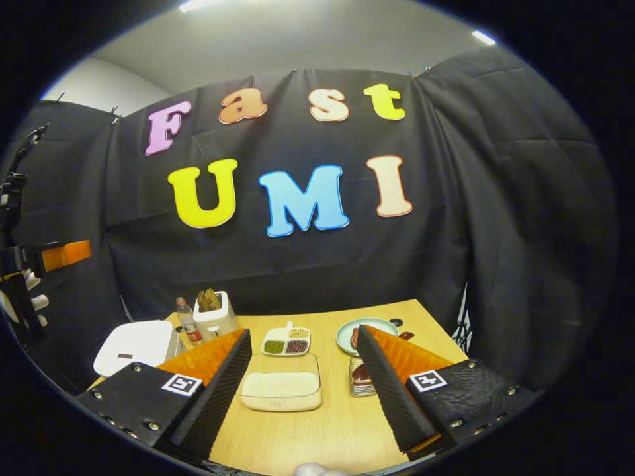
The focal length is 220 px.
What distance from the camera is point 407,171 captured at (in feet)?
2.87

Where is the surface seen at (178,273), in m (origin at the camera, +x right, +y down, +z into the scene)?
(-0.609, 0.177, 0.788)

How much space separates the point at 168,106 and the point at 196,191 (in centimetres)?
59.4

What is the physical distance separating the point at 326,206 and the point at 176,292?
806 mm

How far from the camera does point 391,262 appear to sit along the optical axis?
2.945ft

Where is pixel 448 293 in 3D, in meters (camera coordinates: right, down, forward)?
(0.645, 0.298, 0.863)

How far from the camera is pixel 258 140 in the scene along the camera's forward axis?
0.79 metres

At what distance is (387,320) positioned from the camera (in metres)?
0.69

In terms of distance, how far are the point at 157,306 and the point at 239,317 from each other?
47.1 centimetres

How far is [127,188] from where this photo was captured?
669 millimetres

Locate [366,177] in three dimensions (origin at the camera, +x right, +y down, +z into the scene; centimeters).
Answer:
(21.3, -29.2, 86.5)

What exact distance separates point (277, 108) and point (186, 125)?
1.422 feet

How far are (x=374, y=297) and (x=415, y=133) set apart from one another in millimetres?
930

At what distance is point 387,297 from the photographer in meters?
0.92

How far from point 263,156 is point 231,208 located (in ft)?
0.91

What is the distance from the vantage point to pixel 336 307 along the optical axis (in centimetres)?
91.1

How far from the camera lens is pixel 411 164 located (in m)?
0.88

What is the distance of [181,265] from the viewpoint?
78.8 cm
